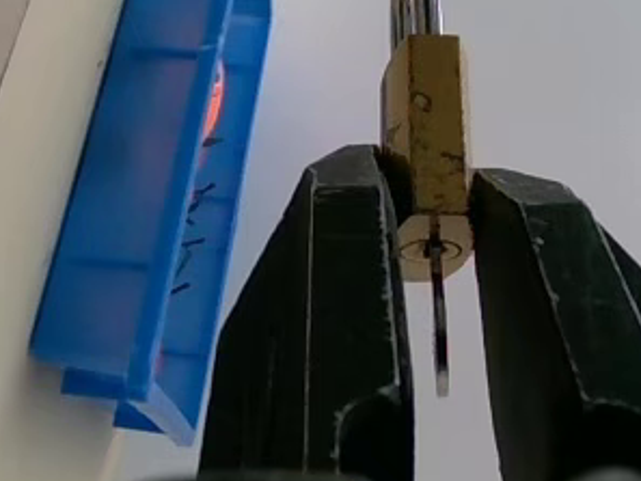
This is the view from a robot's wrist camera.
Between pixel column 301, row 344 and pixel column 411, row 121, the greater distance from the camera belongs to pixel column 411, row 121.
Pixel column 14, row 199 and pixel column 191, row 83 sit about 4.5 inches from each other.
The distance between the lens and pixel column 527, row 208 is 3.4 inches.
